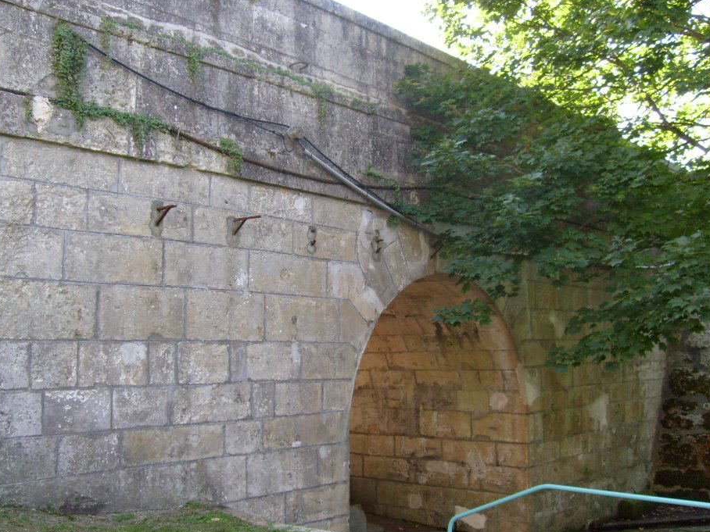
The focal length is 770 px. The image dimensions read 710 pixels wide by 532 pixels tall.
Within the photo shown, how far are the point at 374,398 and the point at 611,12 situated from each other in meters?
4.96

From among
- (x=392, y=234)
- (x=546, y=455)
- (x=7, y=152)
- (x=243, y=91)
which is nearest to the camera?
(x=7, y=152)

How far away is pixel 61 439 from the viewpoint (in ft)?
14.2

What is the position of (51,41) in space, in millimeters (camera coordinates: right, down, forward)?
(-1792, -1327, 4549)

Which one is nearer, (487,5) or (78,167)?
(78,167)

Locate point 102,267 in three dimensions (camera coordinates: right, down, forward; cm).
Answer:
(-152, 1, 464)

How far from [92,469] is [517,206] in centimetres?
383

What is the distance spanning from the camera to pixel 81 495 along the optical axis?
437 cm

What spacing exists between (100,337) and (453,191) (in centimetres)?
366

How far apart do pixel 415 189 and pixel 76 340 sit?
353 cm

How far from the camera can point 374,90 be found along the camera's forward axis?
22.4 ft

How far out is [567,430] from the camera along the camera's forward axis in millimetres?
8688

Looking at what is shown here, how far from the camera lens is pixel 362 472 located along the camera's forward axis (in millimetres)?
9232

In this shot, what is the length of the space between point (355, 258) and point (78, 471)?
9.08ft

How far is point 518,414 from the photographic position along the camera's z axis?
318 inches

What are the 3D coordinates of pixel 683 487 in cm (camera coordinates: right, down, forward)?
(428, 290, 1012)

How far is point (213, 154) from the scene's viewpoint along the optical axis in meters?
5.29

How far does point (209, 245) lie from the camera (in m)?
5.23

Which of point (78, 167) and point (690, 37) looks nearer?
point (78, 167)

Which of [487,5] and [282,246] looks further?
[487,5]

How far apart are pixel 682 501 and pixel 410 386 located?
5027 millimetres

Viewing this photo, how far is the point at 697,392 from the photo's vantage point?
10571 millimetres

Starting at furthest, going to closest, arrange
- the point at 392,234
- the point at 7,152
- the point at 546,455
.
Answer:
the point at 546,455, the point at 392,234, the point at 7,152
